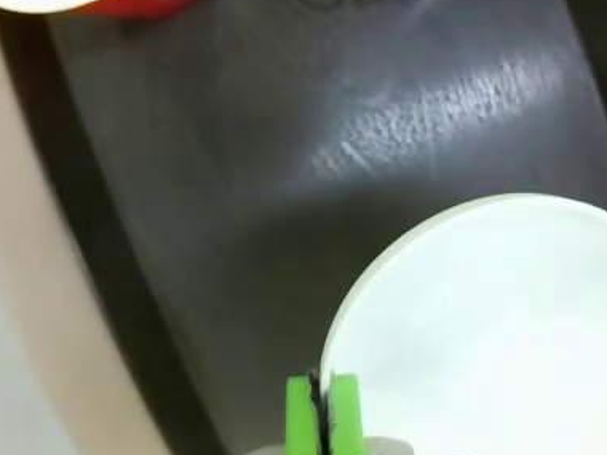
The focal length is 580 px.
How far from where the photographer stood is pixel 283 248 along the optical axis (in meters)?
0.28

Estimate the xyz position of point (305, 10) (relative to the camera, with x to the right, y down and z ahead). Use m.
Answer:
(0.001, -0.103, 0.261)

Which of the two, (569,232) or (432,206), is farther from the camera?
(432,206)

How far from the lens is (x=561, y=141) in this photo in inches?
10.70

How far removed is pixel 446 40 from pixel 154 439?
10.15 inches

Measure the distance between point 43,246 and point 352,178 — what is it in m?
0.16

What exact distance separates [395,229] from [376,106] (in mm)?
60

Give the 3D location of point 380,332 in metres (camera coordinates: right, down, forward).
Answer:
(0.020, 0.028, 0.150)

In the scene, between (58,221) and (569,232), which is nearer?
(569,232)

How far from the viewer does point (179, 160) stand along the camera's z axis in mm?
272

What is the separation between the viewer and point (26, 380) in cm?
29.4

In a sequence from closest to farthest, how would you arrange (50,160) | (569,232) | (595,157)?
1. (569,232)
2. (50,160)
3. (595,157)

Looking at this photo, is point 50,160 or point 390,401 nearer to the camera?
point 390,401

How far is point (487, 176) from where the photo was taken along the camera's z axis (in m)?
0.27

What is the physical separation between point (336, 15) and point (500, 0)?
0.274 ft

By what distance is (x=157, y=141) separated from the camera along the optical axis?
270 mm

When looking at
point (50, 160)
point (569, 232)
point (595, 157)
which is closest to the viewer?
point (569, 232)

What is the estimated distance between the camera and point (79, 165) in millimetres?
263

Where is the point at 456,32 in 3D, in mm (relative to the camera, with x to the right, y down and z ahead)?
(74, -94, 263)

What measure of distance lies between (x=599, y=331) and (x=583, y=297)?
0.49 inches

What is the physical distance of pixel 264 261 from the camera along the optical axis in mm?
279

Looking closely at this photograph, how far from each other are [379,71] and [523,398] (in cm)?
16.7

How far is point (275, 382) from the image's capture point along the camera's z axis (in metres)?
0.29
